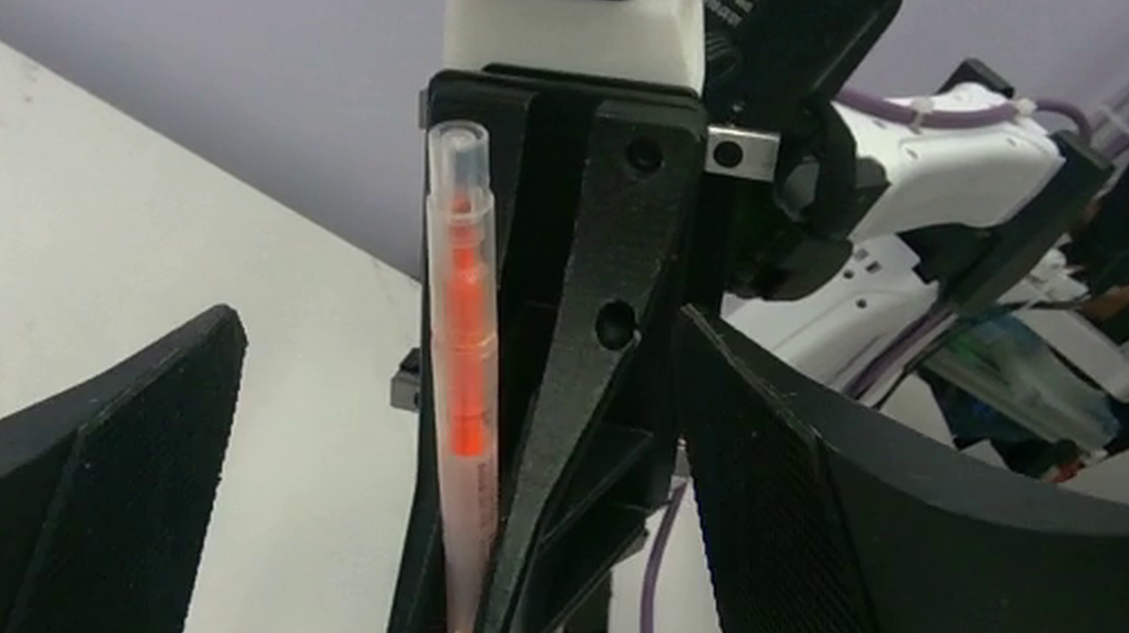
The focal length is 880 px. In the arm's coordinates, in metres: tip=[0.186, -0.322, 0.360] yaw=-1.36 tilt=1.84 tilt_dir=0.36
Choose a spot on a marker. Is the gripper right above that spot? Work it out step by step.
Marker: at (465, 349)
Going straight down, the gripper lands at: (448, 364)
Offset right in the picture ≈ 0.001 m
Offset up in the picture ≈ -0.002 m
Picture right, in the arm's axes = (cos(yaw), sin(yaw)) = (cos(-1.36), sin(-1.36)) = (0.209, -0.978)
Picture up, in the arm's axes = (-sin(yaw), cos(yaw)) = (0.978, 0.209)
Move = offset right × picture right + offset up × picture up = 0.001 × (0.209, -0.978) + (-0.002) × (0.978, 0.209) = (-0.002, -0.001) m
New position = tip + move = (0.186, -0.322) + (-0.002, -0.001) = (0.184, -0.323) m
Length of the move = √((-0.002)² + (-0.001)²) = 0.002 m
Lined up (within 0.02 m)? 0.002 < 0.02, so yes
